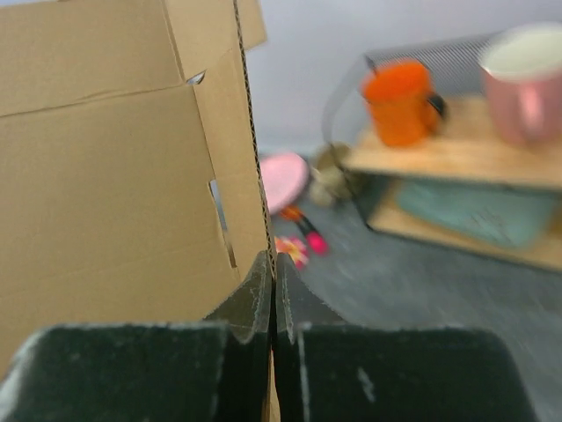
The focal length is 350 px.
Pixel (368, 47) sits 570 mm from the camera.
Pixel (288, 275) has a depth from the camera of 113 mm.
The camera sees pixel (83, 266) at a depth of 221 mm.
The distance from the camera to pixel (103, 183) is 217 mm.
